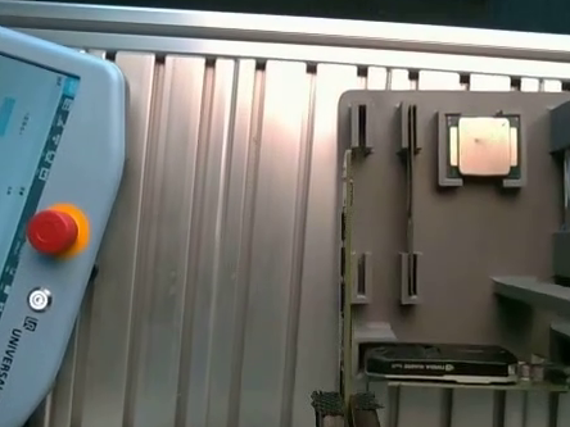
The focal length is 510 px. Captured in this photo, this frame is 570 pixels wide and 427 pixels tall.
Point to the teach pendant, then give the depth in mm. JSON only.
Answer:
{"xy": [3, 221], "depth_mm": 371}

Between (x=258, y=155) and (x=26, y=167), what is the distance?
165mm

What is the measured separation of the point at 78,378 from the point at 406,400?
9.72 inches

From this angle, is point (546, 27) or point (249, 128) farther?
point (546, 27)

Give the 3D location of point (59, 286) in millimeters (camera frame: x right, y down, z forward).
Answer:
(-155, 51, 360)

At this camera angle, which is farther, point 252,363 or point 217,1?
point 217,1

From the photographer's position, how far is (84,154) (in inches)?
14.25

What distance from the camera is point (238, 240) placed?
38.9cm

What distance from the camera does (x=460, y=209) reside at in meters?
0.370

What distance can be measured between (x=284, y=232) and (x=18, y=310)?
7.62 inches

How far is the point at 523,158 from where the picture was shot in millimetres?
358

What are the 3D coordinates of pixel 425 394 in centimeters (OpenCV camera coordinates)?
(10.5, 13.6, 37.1)

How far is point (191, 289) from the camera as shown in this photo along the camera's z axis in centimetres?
38.9

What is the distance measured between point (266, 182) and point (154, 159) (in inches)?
3.49

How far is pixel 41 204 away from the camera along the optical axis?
0.365 m

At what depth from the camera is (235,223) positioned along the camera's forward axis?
39.0cm

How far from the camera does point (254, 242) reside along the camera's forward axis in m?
0.388
